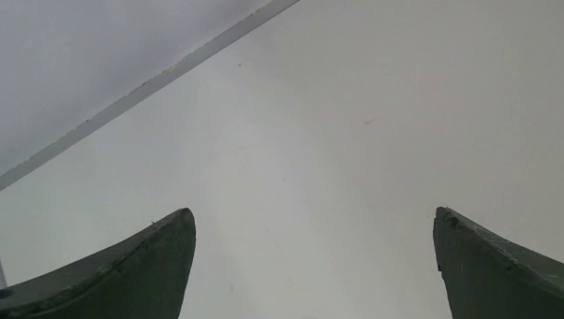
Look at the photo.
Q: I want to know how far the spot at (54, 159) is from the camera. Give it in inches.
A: I'd estimate 20.4 inches.
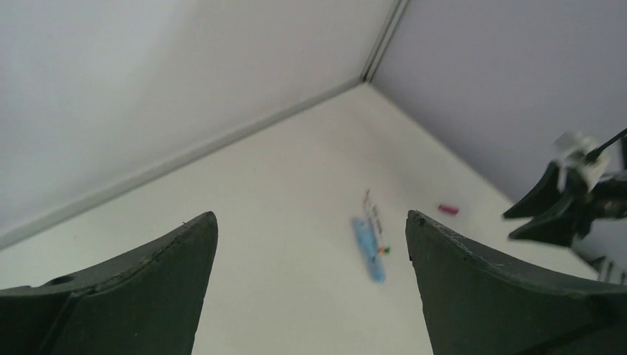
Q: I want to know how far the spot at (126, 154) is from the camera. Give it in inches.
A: I'd estimate 18.9 inches.
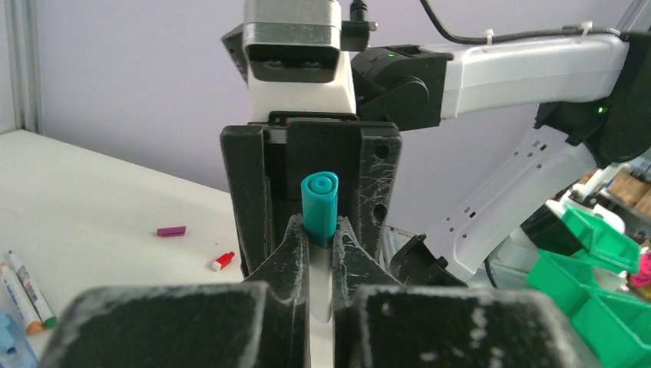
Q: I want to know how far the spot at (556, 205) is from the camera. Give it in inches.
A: I'd estimate 33.2 inches.
